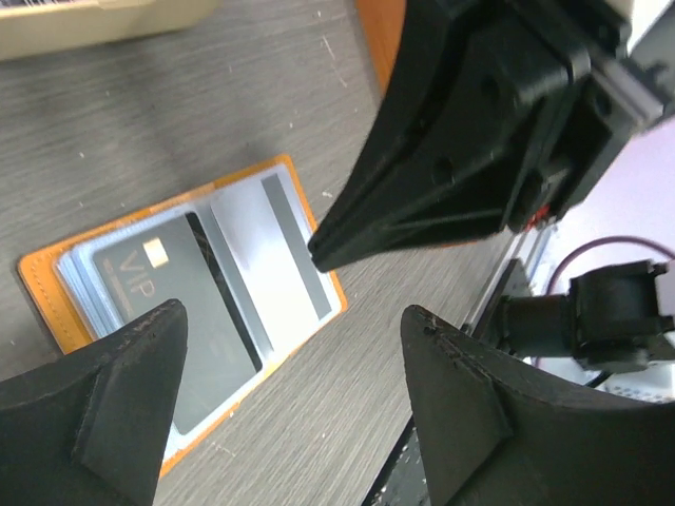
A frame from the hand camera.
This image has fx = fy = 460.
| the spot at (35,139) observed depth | 16.7 cm. |
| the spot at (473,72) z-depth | 12.2 cm. |
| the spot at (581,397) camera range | 7.2 cm. |
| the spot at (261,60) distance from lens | 27.4 cm. |
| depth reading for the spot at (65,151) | 17.6 cm. |
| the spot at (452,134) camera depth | 13.9 cm. |
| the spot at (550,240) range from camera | 69.8 cm. |
